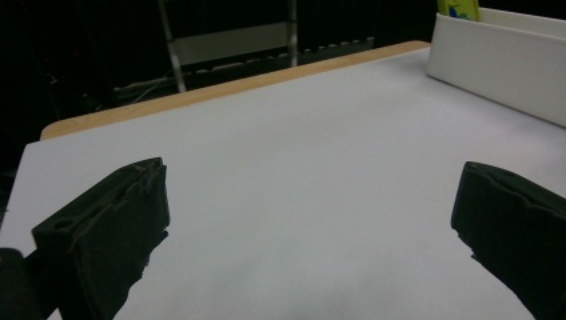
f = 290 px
Question: Pixel (458, 171) — depth? Write numbers in words.
Answer: Twenty-nine centimetres.

Question: I'm trying to figure out if pixel (343, 138) or pixel (463, 200) is closer to the camera. Which?
Answer: Pixel (463, 200).

Question: pixel (95, 138) or pixel (16, 15) nearer to camera
Answer: Pixel (95, 138).

